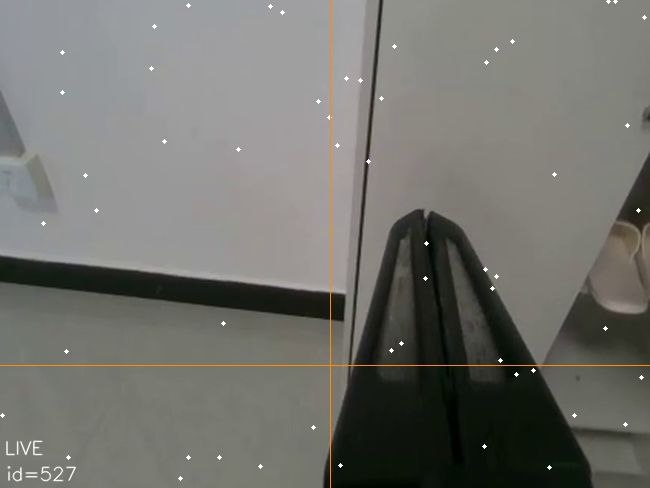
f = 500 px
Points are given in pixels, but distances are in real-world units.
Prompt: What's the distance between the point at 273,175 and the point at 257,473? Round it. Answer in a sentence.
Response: A straight line from the point at 273,175 to the point at 257,473 would be 17 inches long.

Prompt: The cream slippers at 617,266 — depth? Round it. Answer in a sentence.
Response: Looking through the camera, the cream slippers at 617,266 are about 23 inches away.

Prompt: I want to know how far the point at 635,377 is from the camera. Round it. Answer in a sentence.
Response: The range from the camera to the point at 635,377 is 27 inches.

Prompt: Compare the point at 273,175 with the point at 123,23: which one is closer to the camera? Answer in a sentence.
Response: Comparing the point at 273,175 with the point at 123,23, the nearer to the camera is the point at 123,23.

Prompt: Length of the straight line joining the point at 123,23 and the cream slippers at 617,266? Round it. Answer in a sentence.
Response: The distance from the point at 123,23 to the cream slippers at 617,266 is 26 inches.

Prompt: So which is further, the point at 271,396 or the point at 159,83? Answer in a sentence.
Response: For the point at 271,396 versus the point at 159,83, the deeper object is the point at 271,396.

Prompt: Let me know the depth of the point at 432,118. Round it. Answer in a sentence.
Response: Seen from the camera, the point at 432,118 lies at a depth of 15 inches.

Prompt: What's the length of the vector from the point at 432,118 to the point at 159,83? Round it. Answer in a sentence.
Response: The point at 432,118 and the point at 159,83 are 18 inches apart.

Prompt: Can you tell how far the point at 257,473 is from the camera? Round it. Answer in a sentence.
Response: The point at 257,473 appears at a camera distance of 29 inches.

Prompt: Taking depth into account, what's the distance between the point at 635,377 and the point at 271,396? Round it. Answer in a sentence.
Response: The actual distance between the point at 635,377 and the point at 271,396 is close to 22 inches.

